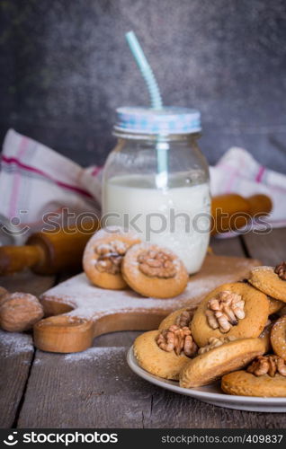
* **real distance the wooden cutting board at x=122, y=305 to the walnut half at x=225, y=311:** 0.139 metres
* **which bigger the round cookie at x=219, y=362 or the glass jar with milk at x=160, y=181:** the glass jar with milk
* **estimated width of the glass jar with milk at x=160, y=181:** 0.085 metres
